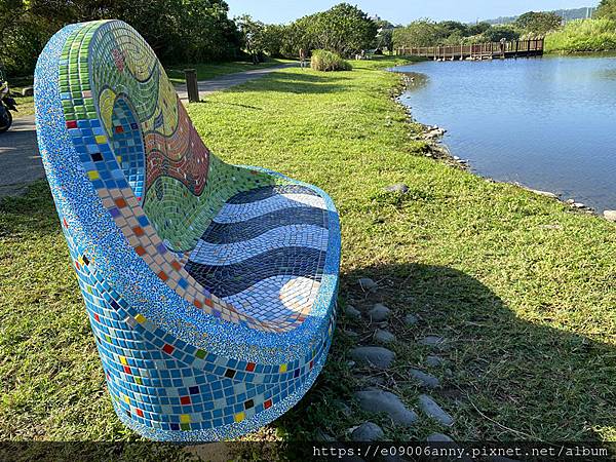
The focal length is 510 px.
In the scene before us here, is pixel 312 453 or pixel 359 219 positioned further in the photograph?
pixel 359 219

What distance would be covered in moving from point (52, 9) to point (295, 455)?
16.3 meters

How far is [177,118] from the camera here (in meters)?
3.05

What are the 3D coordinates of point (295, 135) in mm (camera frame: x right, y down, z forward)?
(-220, -1647, 8672)

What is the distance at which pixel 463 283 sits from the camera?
3.68m

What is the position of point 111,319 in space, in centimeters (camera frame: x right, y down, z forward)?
(-63, 28, 162)

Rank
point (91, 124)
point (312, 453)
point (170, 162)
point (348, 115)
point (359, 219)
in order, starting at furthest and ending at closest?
point (348, 115), point (359, 219), point (170, 162), point (312, 453), point (91, 124)

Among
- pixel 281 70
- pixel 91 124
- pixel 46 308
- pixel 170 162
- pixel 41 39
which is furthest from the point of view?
pixel 281 70

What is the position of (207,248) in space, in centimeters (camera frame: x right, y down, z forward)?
(-57, 10, 288)

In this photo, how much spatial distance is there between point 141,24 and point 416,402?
21.6 metres

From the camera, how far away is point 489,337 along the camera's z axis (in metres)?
3.03

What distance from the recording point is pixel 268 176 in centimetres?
397

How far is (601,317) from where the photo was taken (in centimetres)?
317

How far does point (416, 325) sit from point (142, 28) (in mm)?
21308

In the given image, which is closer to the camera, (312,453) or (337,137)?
(312,453)

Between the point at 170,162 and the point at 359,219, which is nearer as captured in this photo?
the point at 170,162

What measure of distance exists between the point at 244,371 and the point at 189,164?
173 cm

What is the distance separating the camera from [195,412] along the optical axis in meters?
1.72

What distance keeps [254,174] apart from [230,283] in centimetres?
166

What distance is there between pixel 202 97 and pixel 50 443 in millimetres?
12569

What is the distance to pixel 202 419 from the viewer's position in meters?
1.72

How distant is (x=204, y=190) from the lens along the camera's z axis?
3355mm

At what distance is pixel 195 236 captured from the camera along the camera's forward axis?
2.94 metres
